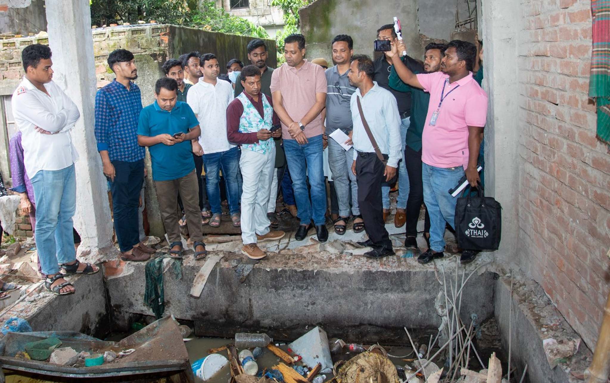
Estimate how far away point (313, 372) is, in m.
4.85
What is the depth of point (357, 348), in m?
5.25
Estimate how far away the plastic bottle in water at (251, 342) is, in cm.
531.6
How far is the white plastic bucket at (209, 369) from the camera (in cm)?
503.9
